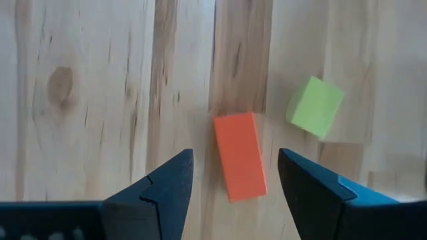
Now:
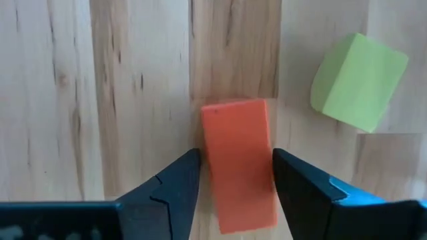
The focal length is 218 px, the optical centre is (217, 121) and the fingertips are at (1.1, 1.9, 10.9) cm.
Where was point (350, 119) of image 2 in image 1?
[308, 128]
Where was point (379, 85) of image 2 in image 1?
[327, 108]
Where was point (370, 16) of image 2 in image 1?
[324, 65]
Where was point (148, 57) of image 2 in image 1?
[184, 82]
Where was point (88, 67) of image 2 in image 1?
[146, 85]
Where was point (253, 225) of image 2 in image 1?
[251, 195]
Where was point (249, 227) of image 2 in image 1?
[249, 197]
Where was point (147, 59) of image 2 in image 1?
[183, 83]
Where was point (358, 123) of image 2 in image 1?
[315, 131]
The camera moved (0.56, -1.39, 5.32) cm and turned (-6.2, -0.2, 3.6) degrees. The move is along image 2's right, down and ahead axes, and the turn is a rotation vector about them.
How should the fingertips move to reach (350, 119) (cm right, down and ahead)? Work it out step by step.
Same point in image 1: (308, 128)
Lens distortion: small
With the camera's turn undone = (308, 128) rotated by (6.2, 0.2, -3.6) degrees = (309, 99)
Parallax in x = 309 − 350 = -41 px
Pixels from centre = 309 − 217 = 92 px
Depth = (focal length × move right − pixels from centre × move ahead) / parallax = (218 × 0.56 − 92 × 5.32) / (-41) = (122.08 − 489.44) / (-41) = -367.36 / (-41) = 9.0 cm
Right of the camera = (x − centre x) × depth / focal length = (350 − 217) × 9.0 / 218 = 5.5 cm
Down from the camera = (y − centre y) × depth / focal length = (119 − 121) × 9.0 / 218 = -0.1 cm
From the fingertips = (right, down, depth) − fingertips = (5.5, -0.1, 9.0) − (1.1, 1.9, 10.9) = (4.4, -2.0, -1.9) cm
Is that point where the fingertips would close? no
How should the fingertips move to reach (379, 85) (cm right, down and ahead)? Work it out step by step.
Same point in image 1: (327, 108)
Lens distortion: small
With the camera's turn undone = (327, 108) rotated by (6.2, 0.2, -3.6) degrees = (328, 77)
Parallax in x = 328 − 379 = -51 px
Pixels from centre = 328 − 217 = 111 px
Depth = (focal length × move right − pixels from centre × move ahead) / parallax = (218 × 0.56 − 111 × 5.32) / (-51) = (122.08 − 590.52) / (-51) = -468.44 / (-51) = 9.2 cm
Right of the camera = (x − centre x) × depth / focal length = (379 − 217) × 9.2 / 218 = 6.8 cm
Down from the camera = (y − centre y) × depth / focal length = (85 − 121) × 9.2 / 218 = -1.5 cm
From the fingertips = (right, down, depth) − fingertips = (6.8, -1.5, 9.2) − (1.1, 1.9, 10.9) = (5.7, -3.4, -1.7) cm
Is that point where the fingertips would close? no
